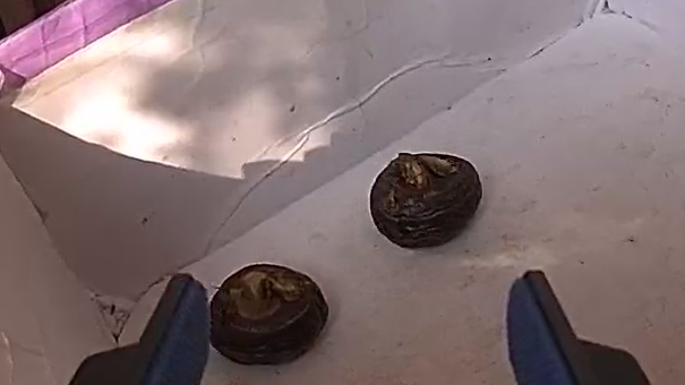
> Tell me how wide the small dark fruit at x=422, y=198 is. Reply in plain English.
41 millimeters wide.
